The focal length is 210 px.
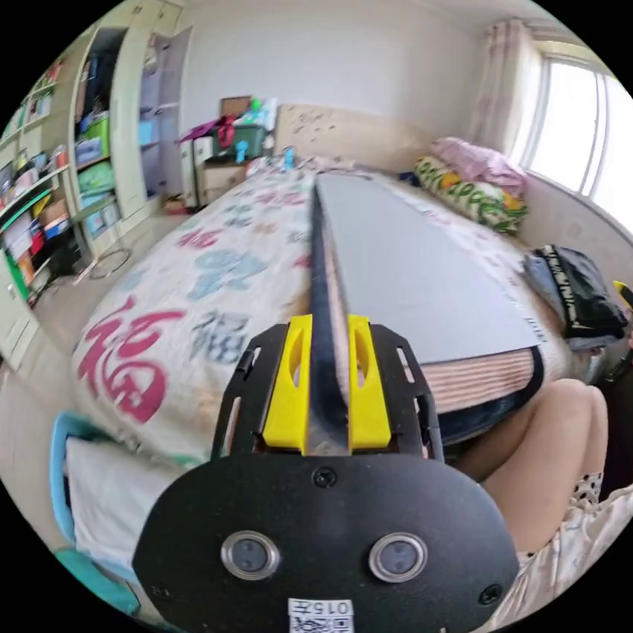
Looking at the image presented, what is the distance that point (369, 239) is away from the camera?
0.66 m

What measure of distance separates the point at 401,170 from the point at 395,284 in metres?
2.85

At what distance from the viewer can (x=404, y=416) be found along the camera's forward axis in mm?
66

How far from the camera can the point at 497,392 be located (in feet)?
1.15

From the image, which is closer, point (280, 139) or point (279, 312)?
point (279, 312)

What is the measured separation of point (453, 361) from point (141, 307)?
0.67m

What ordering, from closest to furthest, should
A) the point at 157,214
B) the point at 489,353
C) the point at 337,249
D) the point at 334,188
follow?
the point at 489,353
the point at 337,249
the point at 334,188
the point at 157,214

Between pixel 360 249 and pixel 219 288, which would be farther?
pixel 360 249

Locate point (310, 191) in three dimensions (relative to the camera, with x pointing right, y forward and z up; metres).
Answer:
(-0.048, 1.180, 0.781)

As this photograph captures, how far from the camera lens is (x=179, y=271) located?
0.49 meters

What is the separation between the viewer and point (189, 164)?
197.2 cm

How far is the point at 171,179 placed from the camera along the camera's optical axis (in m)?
2.36

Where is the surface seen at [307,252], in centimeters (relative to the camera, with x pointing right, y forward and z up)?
(-2.9, 61.0, 19.0)

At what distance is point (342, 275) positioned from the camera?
49.4 centimetres

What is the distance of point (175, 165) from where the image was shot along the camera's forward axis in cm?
217.2

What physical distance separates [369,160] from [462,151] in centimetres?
130.4

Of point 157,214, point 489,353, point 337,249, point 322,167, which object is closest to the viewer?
point 489,353

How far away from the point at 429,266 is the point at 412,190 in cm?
182.0

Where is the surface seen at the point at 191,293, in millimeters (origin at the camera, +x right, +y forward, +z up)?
(-290, 437, 51)

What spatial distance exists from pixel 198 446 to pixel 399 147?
338.8cm

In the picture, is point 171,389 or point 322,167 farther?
point 322,167

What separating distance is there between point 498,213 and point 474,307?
68.28 inches

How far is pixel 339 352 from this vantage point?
1.135 ft
